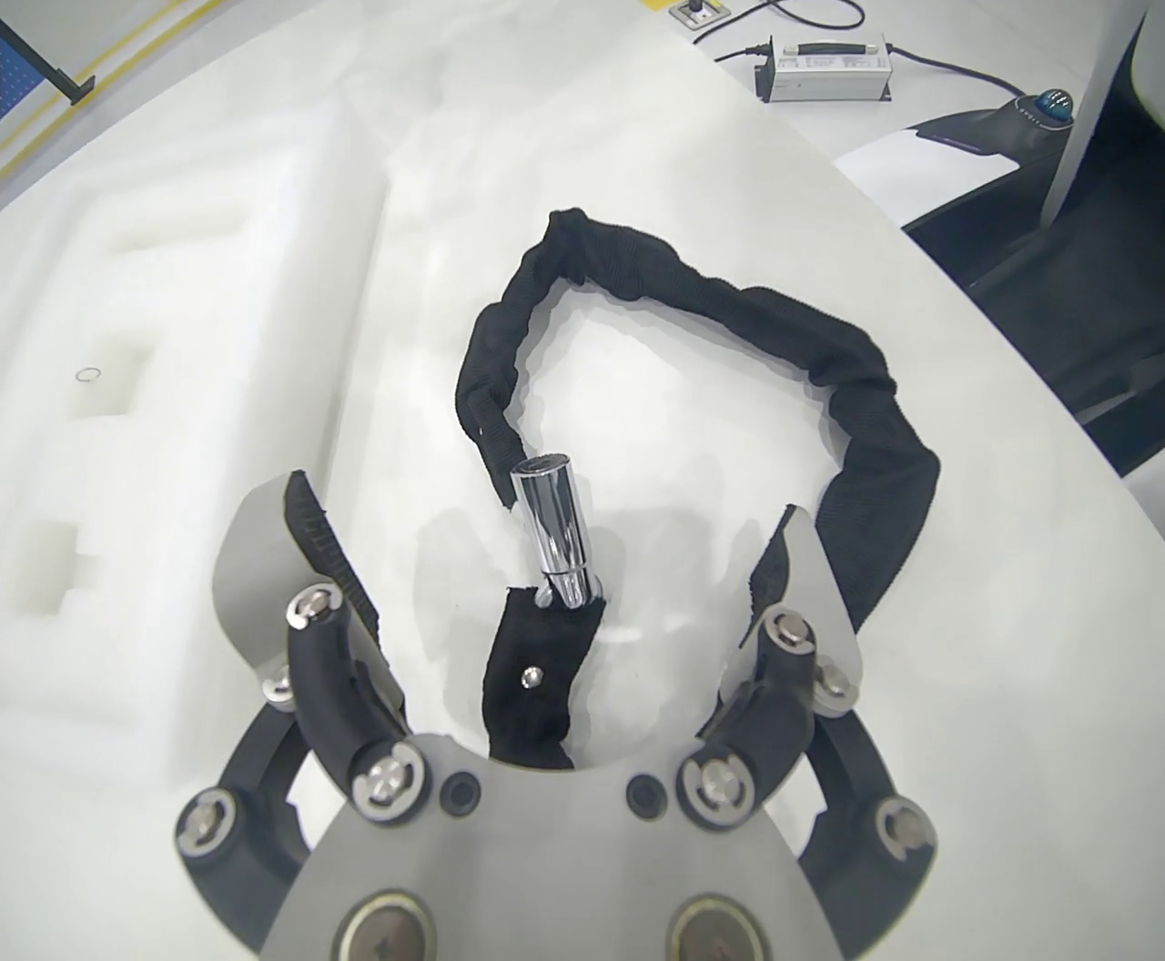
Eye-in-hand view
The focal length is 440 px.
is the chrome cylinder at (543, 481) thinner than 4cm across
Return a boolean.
true
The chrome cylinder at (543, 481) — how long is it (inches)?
2.0
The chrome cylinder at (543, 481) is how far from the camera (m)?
0.122
